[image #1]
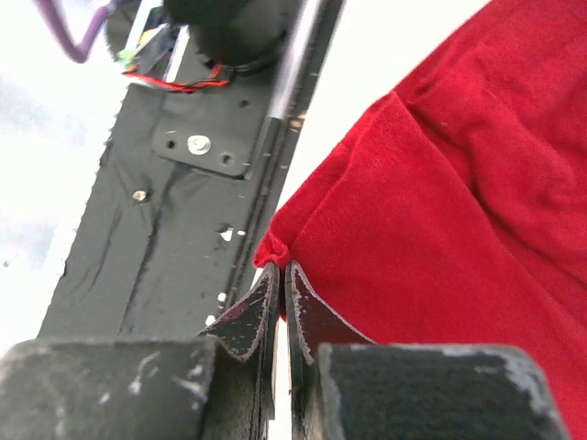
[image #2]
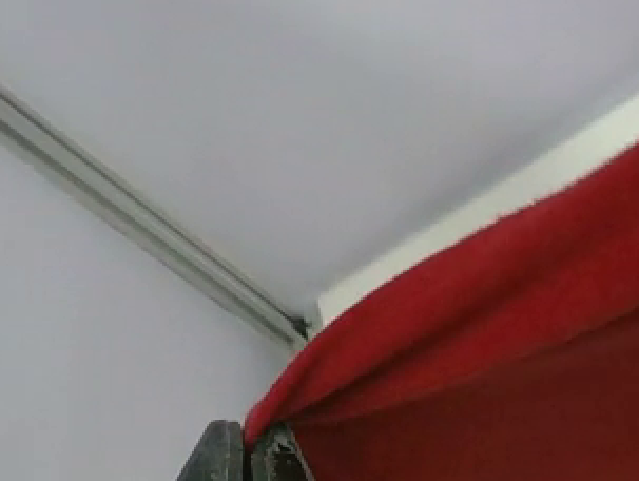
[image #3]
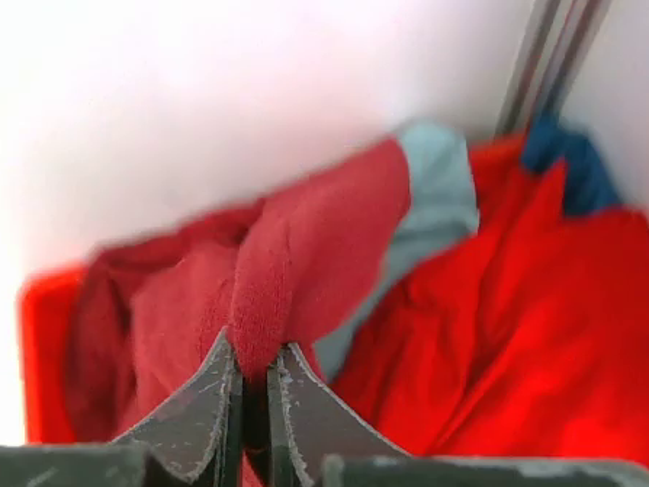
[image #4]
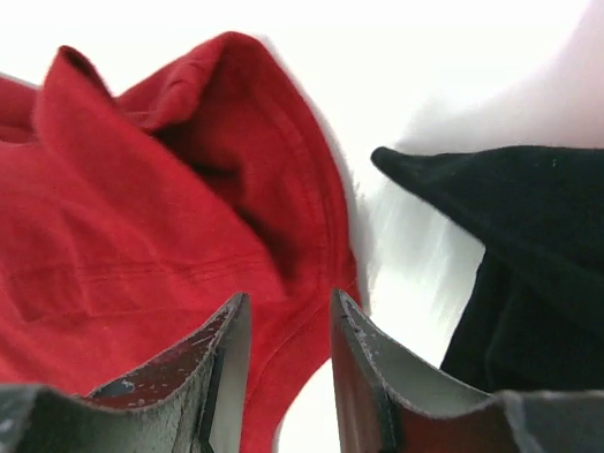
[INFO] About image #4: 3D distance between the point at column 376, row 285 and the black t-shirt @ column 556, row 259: 7.7 centimetres
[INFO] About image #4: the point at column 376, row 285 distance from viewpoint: 19.1 centimetres
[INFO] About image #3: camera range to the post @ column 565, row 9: 38.5 centimetres
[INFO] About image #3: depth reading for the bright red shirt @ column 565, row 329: 35.4 centimetres
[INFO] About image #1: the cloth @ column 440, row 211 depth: 19.4 centimetres
